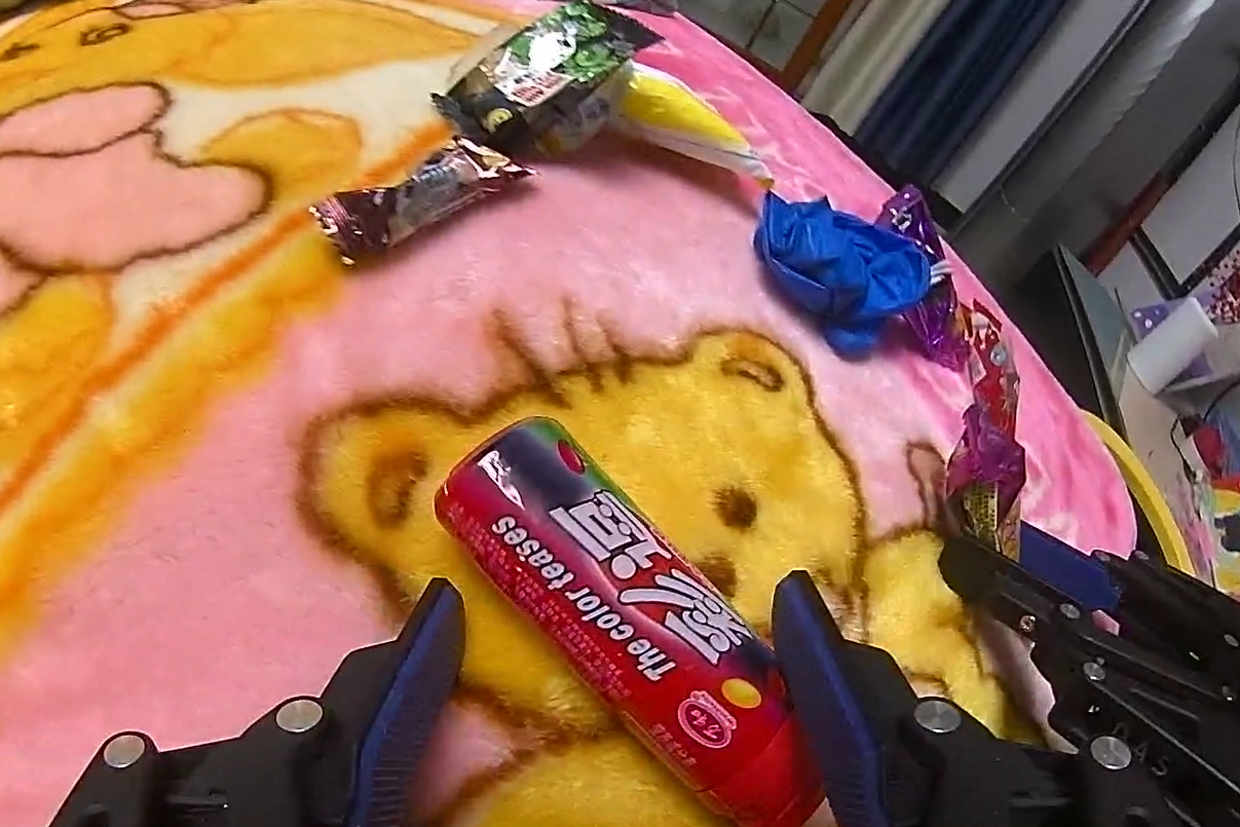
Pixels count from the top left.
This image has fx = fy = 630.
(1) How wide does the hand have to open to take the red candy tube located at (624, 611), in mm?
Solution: Roughly 28 mm
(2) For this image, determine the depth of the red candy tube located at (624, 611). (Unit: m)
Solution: Roughly 0.105 m
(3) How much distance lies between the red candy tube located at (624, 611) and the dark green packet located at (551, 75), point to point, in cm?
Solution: Roughly 19.2 cm
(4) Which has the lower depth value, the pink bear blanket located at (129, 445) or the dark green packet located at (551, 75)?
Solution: The pink bear blanket
